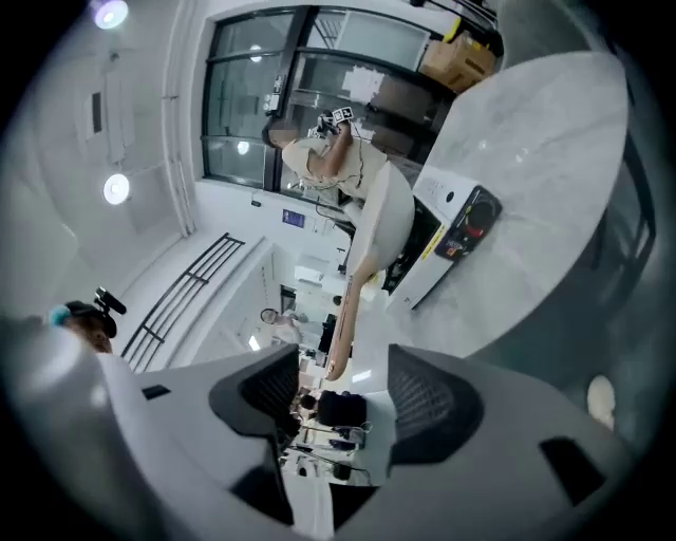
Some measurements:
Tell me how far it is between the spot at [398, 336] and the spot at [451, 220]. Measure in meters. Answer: 0.334
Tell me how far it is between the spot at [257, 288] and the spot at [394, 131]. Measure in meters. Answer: 4.469
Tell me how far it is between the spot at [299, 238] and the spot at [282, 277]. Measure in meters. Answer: 1.447
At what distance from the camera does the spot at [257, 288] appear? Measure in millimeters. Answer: 3884
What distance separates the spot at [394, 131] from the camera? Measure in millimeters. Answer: 1932
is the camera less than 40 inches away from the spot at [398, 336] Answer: yes
